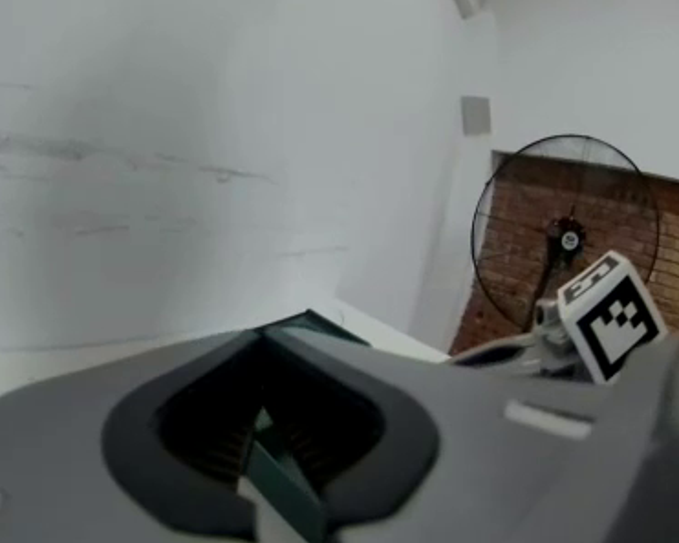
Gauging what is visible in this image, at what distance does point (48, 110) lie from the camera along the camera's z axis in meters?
0.156

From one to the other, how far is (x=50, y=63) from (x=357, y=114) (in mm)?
612

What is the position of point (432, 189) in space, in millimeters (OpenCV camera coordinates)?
(402, -327, 1159)

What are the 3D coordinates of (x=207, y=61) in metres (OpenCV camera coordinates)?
(-0.172, -0.297, 0.284)

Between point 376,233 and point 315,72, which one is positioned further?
point 376,233

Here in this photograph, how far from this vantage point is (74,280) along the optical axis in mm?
257

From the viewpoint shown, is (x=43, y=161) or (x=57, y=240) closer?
(x=43, y=161)

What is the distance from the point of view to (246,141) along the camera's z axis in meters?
0.392

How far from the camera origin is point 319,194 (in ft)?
1.915

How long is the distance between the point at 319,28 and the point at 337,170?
1.021 ft

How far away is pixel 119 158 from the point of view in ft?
0.816

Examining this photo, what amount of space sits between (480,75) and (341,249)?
4.371 feet

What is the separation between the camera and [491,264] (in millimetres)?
1615

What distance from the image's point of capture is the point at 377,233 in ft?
2.819

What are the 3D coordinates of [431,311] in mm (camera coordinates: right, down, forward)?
(529, 239, 1696)

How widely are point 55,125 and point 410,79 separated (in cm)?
93.3

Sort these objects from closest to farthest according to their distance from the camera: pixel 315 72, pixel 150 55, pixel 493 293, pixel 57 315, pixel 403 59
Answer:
pixel 150 55
pixel 57 315
pixel 315 72
pixel 403 59
pixel 493 293

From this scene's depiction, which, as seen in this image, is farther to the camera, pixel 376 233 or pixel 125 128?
pixel 376 233

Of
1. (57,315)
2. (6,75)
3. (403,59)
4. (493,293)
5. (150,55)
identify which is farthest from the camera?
(493,293)

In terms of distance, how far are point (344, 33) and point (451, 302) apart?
5.216 ft

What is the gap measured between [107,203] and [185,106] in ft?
0.577

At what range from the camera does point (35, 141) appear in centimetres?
15.9

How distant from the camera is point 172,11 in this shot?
212 mm
